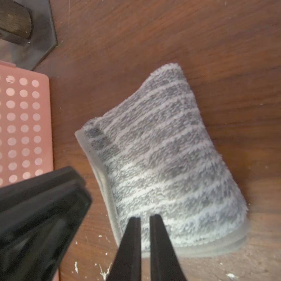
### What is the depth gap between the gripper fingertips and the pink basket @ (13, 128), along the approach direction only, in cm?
Approx. 13.9 centimetres

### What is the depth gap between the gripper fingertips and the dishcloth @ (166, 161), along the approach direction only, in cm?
Approx. 4.3 centimetres

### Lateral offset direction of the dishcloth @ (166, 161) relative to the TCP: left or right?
Right

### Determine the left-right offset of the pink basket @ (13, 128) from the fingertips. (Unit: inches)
Left 6.2 inches

